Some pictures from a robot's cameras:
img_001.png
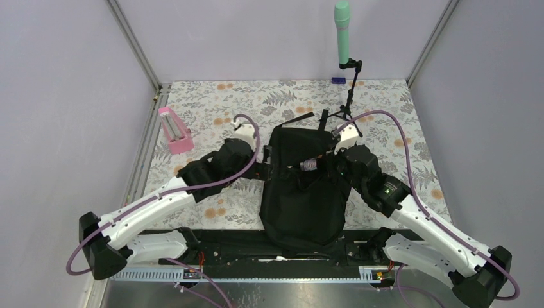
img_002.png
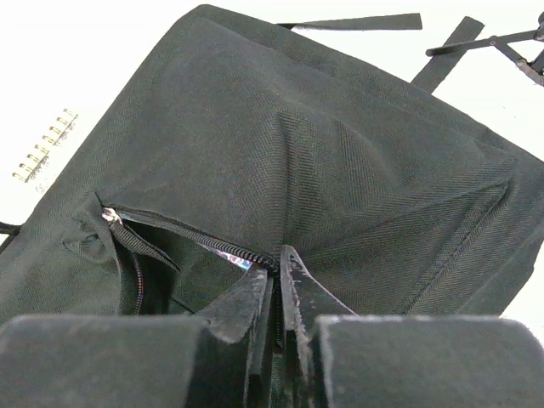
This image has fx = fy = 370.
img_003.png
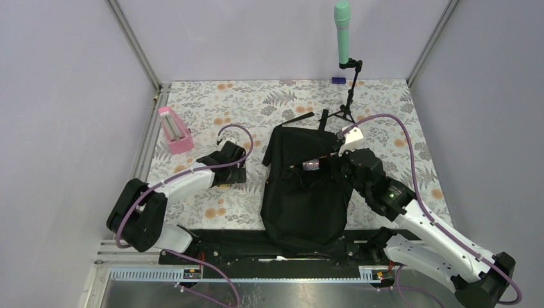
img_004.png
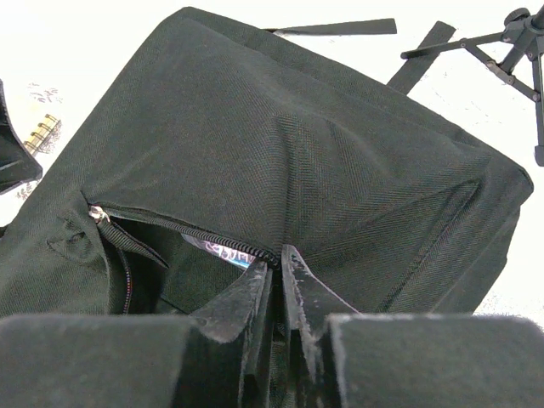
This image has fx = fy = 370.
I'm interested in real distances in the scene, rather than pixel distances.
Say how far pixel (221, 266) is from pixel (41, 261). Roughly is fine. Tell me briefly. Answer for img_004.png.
Going straight from pixel (221, 266) to pixel (41, 261) covers 11 centimeters.

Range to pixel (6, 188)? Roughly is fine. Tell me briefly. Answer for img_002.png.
The depth of pixel (6, 188) is 41 centimeters.

